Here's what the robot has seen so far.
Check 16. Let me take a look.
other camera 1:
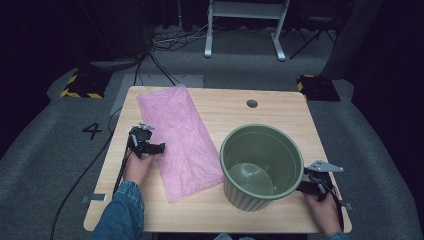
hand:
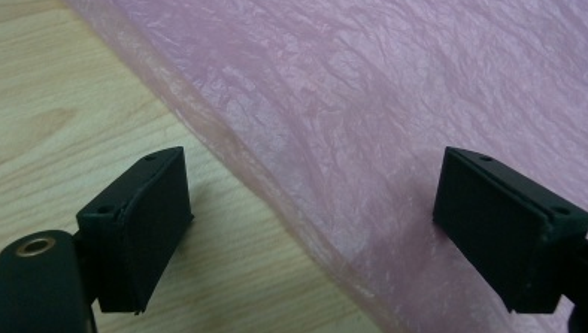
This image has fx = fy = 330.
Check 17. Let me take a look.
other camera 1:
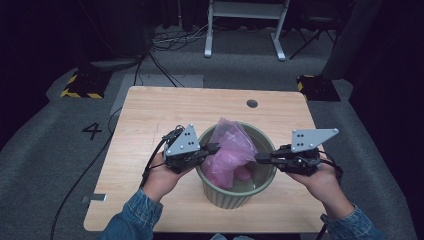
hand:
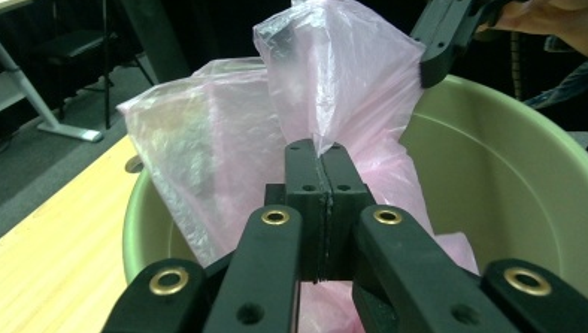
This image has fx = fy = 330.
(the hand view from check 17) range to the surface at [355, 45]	13 centimeters
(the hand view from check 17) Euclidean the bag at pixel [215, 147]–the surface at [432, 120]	15 centimeters
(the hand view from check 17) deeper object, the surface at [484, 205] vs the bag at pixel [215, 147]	The surface at [484, 205]
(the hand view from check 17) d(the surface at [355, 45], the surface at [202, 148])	8 centimeters
